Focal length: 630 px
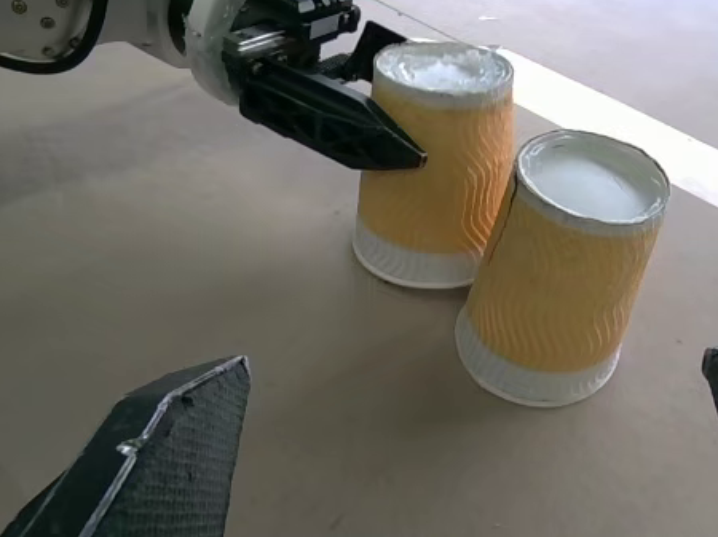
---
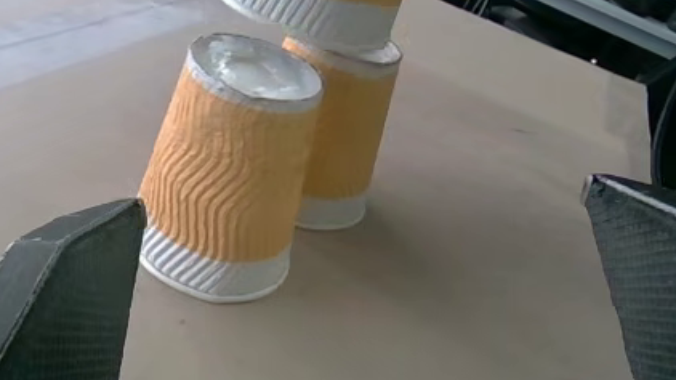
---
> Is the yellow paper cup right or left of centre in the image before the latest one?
right
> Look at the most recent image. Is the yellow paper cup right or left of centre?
left
